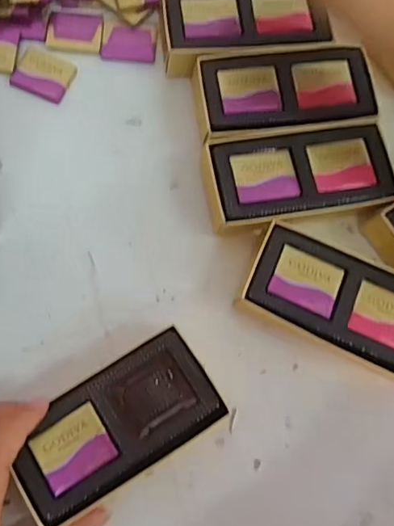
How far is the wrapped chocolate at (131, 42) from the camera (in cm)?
36.2
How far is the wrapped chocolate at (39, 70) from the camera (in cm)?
35.0
